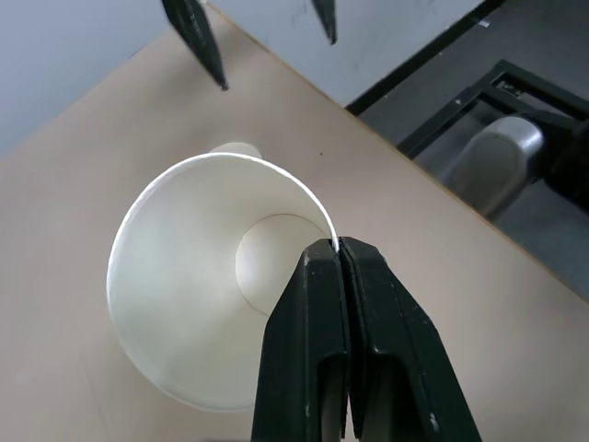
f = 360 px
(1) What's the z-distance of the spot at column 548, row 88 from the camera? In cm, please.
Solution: 93.3 cm
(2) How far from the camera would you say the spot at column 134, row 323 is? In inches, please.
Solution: 4.4 in
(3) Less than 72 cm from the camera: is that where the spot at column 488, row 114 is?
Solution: No
